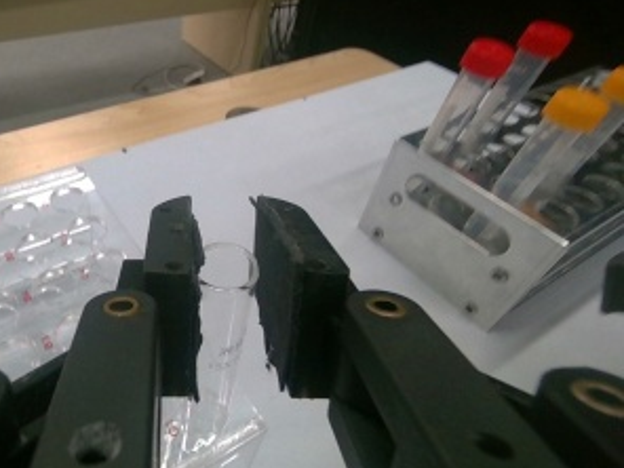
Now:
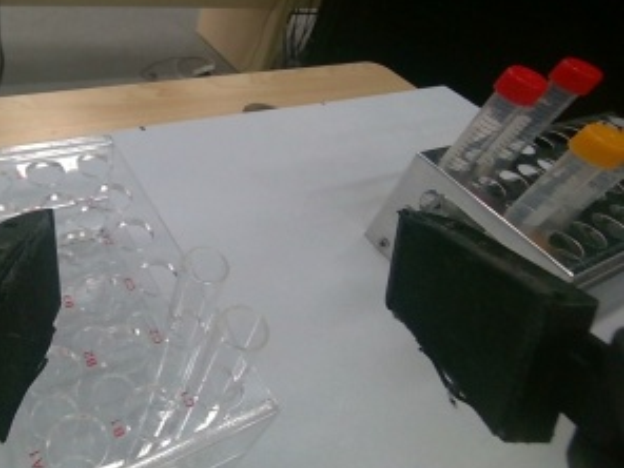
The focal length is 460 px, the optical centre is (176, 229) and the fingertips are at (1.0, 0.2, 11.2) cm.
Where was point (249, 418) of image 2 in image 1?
[235, 440]
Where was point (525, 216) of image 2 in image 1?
[513, 188]
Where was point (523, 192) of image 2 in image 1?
[508, 165]
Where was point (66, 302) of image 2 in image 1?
[45, 344]
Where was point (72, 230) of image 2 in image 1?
[50, 268]
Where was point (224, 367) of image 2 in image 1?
[208, 389]
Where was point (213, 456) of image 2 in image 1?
out of view
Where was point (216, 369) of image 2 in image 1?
[200, 393]
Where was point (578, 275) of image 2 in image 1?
[574, 243]
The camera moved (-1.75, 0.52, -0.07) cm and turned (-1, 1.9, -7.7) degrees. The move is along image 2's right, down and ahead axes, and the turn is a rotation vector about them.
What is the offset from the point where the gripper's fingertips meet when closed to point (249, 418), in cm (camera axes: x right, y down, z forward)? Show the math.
Same point in image 1: (235, 440)
Lens distortion: small
Without the rotation = (235, 440) rotated by (1, -1.9, 7.7) degrees = (191, 435)
Shift in x = 191 - 249 = -58 px
Pixels from centre = 191 - 176 = 15 px
Depth = (focal length × move right - pixels from centre × move ahead) / shift = (460 × (-1.75) - 15 × (-0.07)) / (-58) = (-805 - (-1.05)) / (-58) = -803.95 / (-58) = 13.9 cm
Right of the camera = (x - centre x) × depth / focal length = (249 - 176) × 13.9 / 460 = 2.2 cm
Down from the camera = (y - centre y) × depth / focal length = (418 - 229) × 13.9 / 460 = 5.7 cm
From the fingertips = (right, down, depth) - fingertips = (2.2, 5.7, 13.9) - (1.0, 0.2, 11.2) = (1.2, 5.5, 2.7) cm
Between the fingers? no
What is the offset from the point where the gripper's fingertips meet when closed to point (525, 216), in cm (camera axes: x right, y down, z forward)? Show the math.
Same point in image 1: (513, 188)
Lens distortion: small
Without the rotation = (513, 188) rotated by (1, -1.9, 7.7) degrees = (493, 224)
Shift in x = 493 - 525 = -32 px
Pixels from centre = 493 - 176 = 317 px
Depth = (focal length × move right - pixels from centre × move ahead) / shift = (460 × (-1.75) - 317 × (-0.07)) / (-32) = (-805 - (-22.19)) / (-32) = -782.81 / (-32) = 24.5 cm
Right of the camera ≈ 18.9 cm
Down from the camera ≈ -0.7 cm
From the fingertips = (right, down, depth) - fingertips = (18.9, -0.7, 24.5) - (1.0, 0.2, 11.2) = (17.9, -0.9, 13.3) cm
Between the fingers? no
